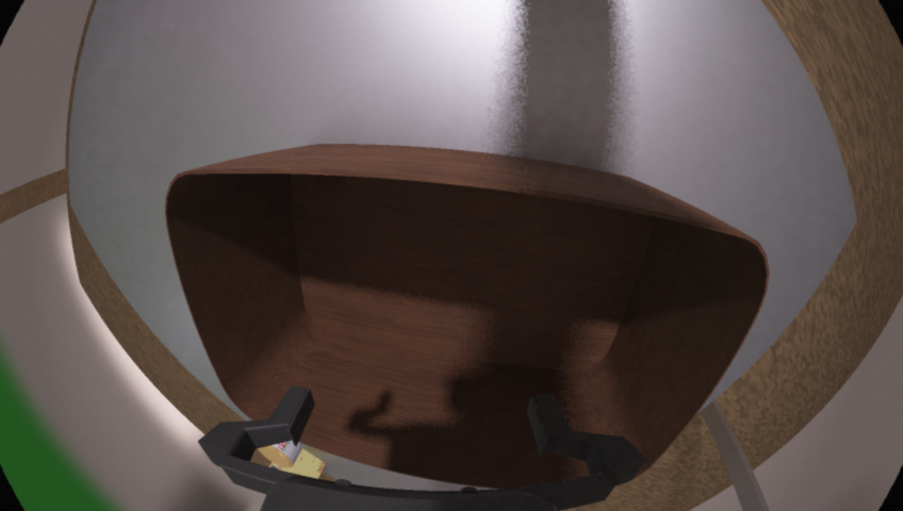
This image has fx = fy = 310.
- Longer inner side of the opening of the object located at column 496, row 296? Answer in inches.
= 15
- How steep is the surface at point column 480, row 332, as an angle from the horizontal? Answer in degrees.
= 0
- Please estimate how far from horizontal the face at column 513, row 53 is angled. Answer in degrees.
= 0
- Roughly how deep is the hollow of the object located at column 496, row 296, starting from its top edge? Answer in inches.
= 6
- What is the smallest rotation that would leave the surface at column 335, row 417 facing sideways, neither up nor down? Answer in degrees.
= 0
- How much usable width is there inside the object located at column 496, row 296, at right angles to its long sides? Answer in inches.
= 9
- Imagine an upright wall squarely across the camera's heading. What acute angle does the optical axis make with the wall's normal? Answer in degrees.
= 66
